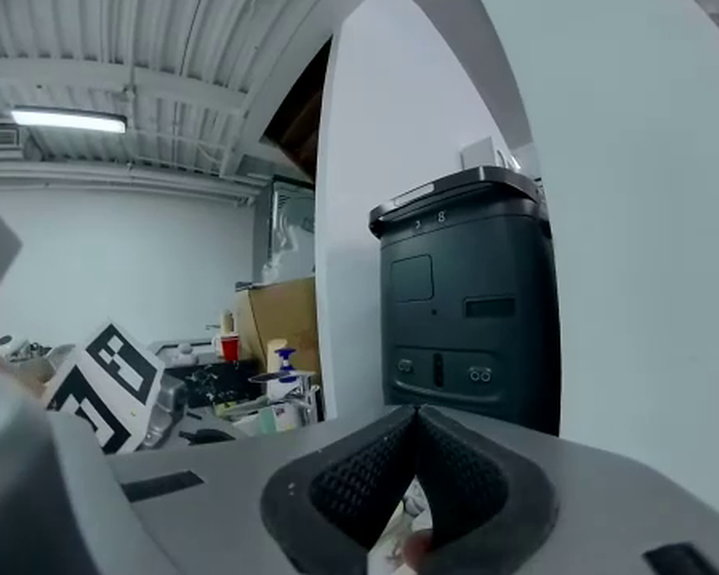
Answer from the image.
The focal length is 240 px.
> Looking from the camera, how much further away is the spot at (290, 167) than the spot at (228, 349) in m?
The spot at (290, 167) is 1.85 m farther back.
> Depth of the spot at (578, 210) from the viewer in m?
It's roughly 0.13 m from the lens.
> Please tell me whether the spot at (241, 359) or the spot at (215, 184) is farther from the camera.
The spot at (215, 184) is deeper.
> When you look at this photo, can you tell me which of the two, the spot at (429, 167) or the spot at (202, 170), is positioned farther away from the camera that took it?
The spot at (202, 170) is further away.
